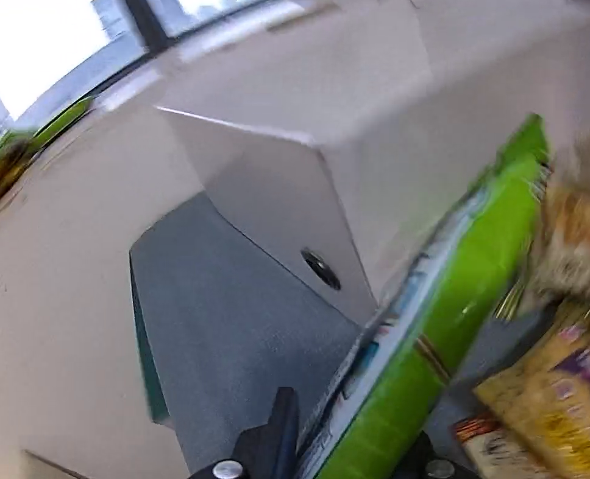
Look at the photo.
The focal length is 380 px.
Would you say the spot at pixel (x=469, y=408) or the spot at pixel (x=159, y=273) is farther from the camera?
Comparing the spot at pixel (x=159, y=273) and the spot at pixel (x=469, y=408), the more distant object is the spot at pixel (x=159, y=273).
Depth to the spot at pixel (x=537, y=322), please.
From where the picture was taken, the spot at pixel (x=537, y=322) is about 0.154 m away.
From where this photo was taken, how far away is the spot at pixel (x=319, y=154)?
The depth of the spot at pixel (x=319, y=154) is 0.101 m.
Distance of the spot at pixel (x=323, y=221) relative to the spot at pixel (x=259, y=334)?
The distance separating the spot at pixel (x=259, y=334) and the spot at pixel (x=323, y=221) is roughly 0.114 m.
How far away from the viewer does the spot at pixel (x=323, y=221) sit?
The camera is separated from the spot at pixel (x=323, y=221) by 0.130 m.
